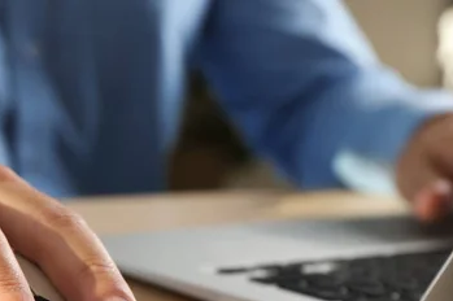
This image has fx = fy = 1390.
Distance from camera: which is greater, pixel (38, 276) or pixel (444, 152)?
pixel (444, 152)
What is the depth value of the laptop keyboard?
63.2 cm
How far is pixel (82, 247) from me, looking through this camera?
55.2 cm
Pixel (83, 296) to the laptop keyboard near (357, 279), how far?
15.7 cm
